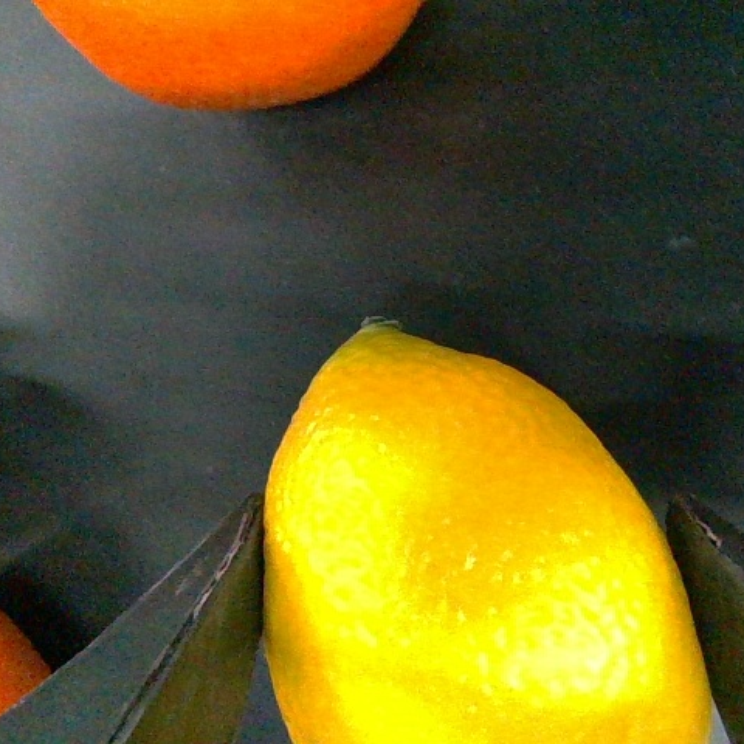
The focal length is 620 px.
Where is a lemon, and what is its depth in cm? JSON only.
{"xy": [479, 557], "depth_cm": 7.2}
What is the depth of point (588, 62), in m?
0.14
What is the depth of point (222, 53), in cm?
10.2
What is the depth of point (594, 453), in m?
0.08
